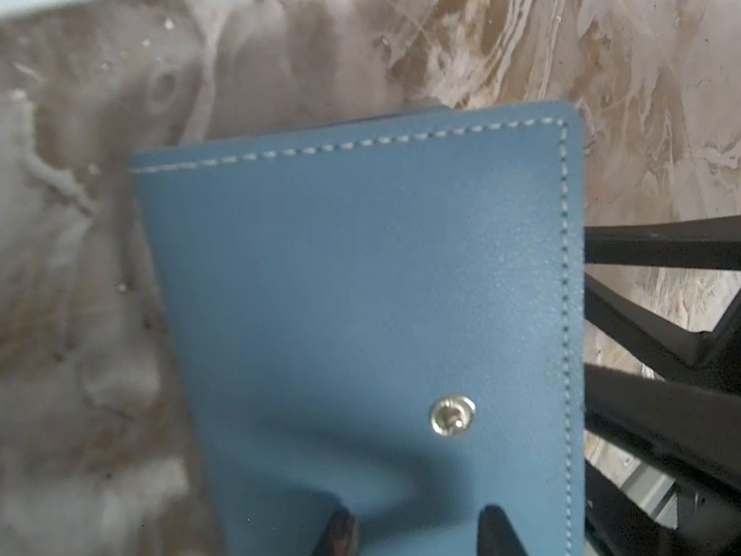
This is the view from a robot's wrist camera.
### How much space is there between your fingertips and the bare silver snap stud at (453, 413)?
2.5 cm.

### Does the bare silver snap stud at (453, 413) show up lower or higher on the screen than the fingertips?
Higher.

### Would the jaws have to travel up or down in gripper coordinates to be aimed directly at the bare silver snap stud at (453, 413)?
Up.

